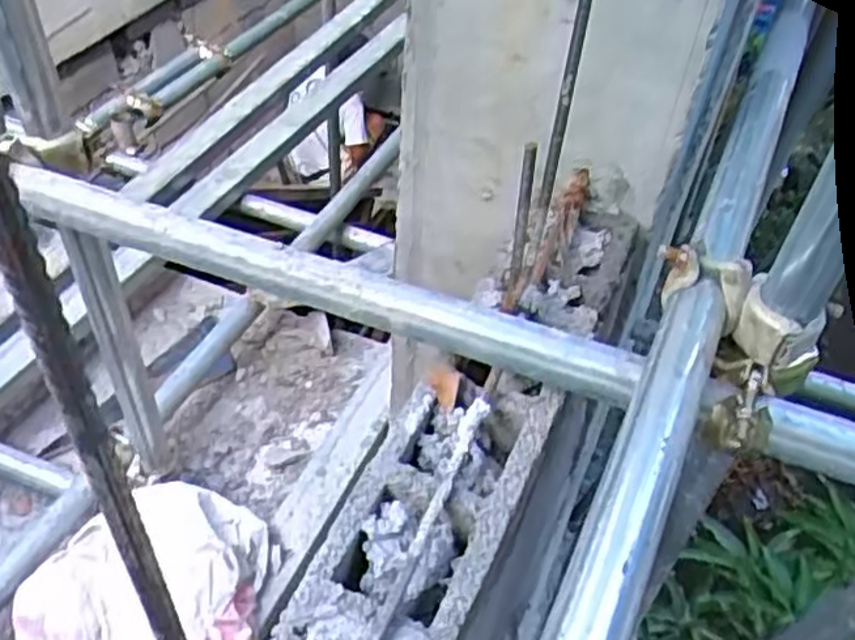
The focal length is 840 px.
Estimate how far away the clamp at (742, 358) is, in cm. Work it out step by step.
Edge pixels: (742, 258), (742, 450)
Physical span ≈ 15.8 cm
Span in pixels = 450 − 258 = 192 px
Depth = focal length × physical span ÷ span in pixels = 840 × 15.8 ÷ 192 = 69.1 cm
